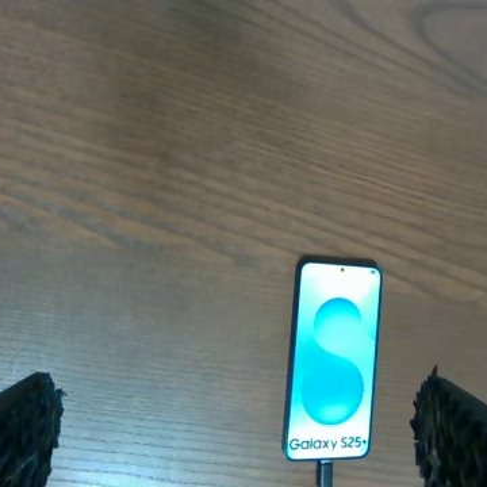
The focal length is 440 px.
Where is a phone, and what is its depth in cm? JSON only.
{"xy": [338, 283], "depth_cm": 35.4}
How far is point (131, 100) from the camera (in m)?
0.318
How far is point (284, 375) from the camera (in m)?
0.348
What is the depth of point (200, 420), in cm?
32.7
